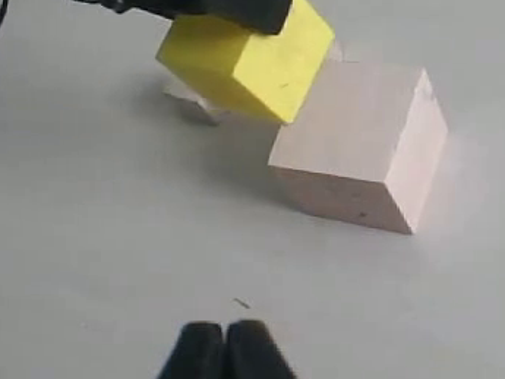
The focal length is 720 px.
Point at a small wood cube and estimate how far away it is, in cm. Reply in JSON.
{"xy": [356, 160], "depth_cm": 43.1}
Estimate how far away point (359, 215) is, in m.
0.48
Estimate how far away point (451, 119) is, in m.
0.51
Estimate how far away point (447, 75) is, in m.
0.52
